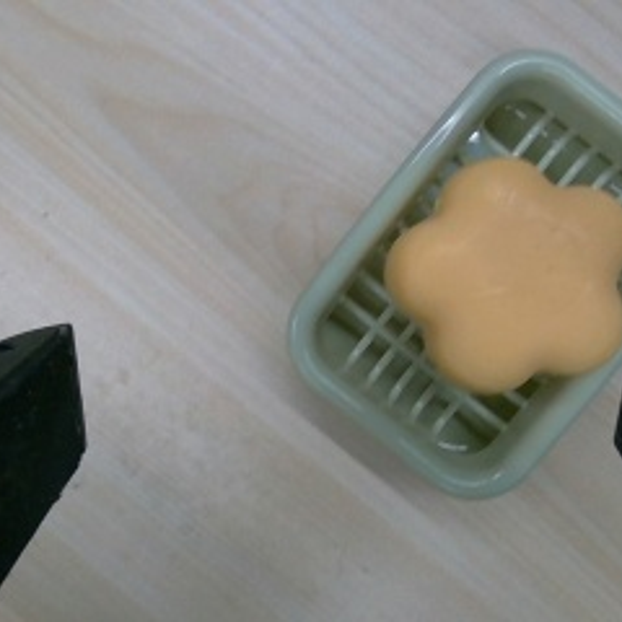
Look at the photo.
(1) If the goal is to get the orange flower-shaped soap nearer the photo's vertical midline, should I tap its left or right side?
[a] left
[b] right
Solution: [b]
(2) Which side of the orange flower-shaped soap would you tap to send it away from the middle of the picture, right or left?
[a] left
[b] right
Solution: [a]
